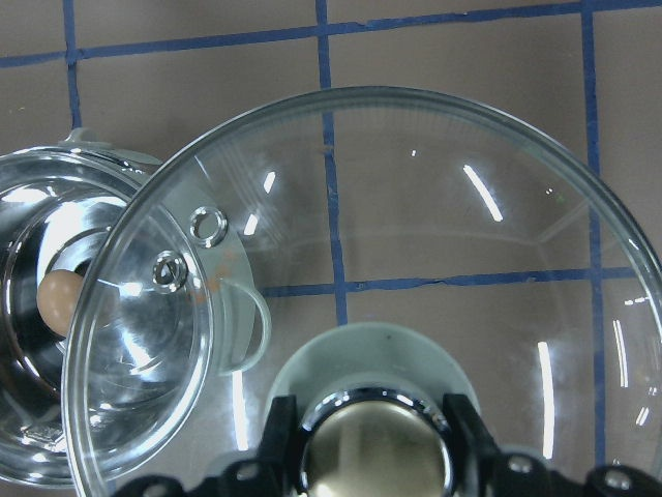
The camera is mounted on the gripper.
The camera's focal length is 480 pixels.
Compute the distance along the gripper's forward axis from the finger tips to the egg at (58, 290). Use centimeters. 23.0 centimeters.
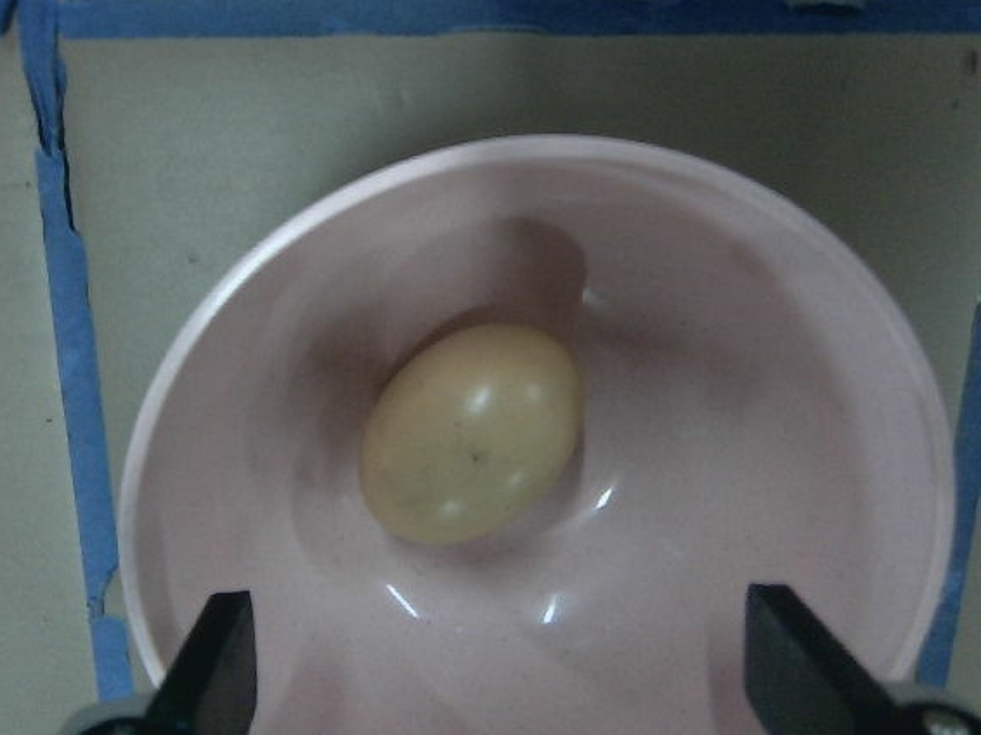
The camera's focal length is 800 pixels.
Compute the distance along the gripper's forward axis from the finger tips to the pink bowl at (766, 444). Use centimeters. 2.4 centimeters.
